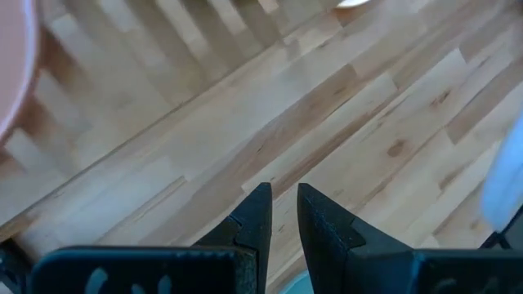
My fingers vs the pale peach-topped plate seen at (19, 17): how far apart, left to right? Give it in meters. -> I need to move sideways to line up with the pale peach-topped plate seen at (19, 17), and the move is 0.13 meters to the left.
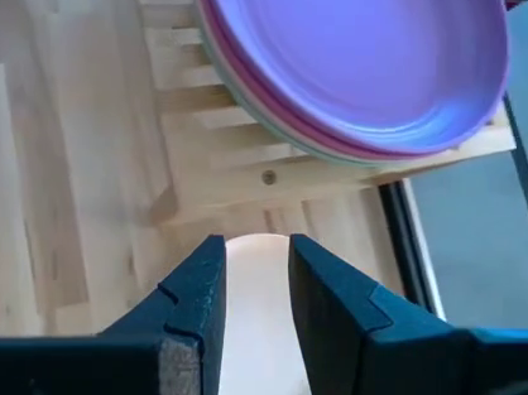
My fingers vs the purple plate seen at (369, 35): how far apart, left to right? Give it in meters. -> I need to move sideways to line up with the purple plate seen at (369, 35), and the move is 0.08 meters to the right.
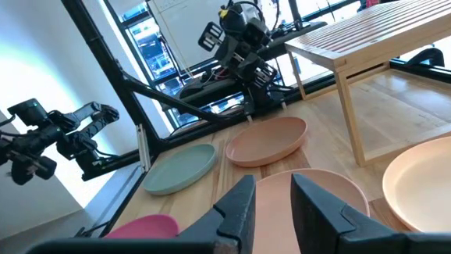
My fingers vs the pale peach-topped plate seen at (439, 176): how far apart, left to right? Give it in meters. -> I need to move sideways to line up with the pale peach-topped plate seen at (439, 176), and the move is 0.22 meters to the right.
